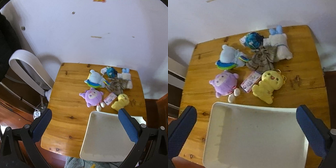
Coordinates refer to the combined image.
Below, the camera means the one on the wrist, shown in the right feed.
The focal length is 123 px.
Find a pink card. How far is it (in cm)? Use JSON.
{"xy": [251, 80], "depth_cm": 47.4}
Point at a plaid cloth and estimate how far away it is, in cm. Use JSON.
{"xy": [262, 60], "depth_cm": 49.9}
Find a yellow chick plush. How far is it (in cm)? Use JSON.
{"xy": [269, 84], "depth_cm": 42.1}
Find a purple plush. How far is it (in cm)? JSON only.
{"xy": [224, 83], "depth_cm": 46.8}
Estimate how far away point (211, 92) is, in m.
0.52
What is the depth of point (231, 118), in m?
0.43
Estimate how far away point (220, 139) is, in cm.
39.4
